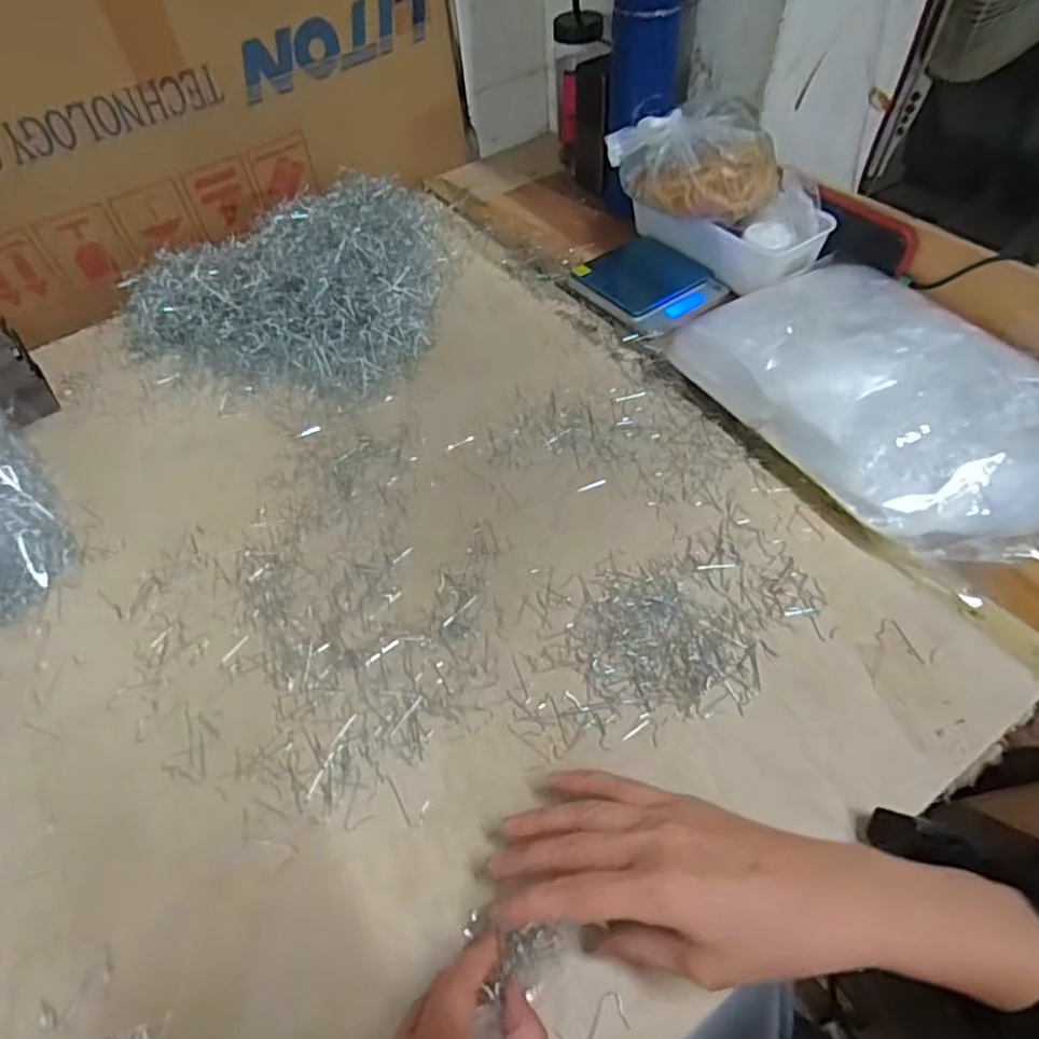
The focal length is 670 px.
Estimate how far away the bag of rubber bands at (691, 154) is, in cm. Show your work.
Edges: (609, 162), (777, 162)
Actual span ≈ 15.7 cm
Apparent span = 777 − 609 = 168 px
Distance from the camera = focal length × actual span ÷ apparent span = 670 × 15.7 ÷ 168 = 62.6 cm
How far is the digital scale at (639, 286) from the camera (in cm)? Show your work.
Edges: (568, 280), (729, 294)
Actual span ≈ 16.0 cm
Apparent span = √((729 − 568)² + (294 − 280)²) = 162 px
Distance from the camera = focal length × actual span ÷ apparent span = 670 × 16.0 ÷ 162 = 66.2 cm
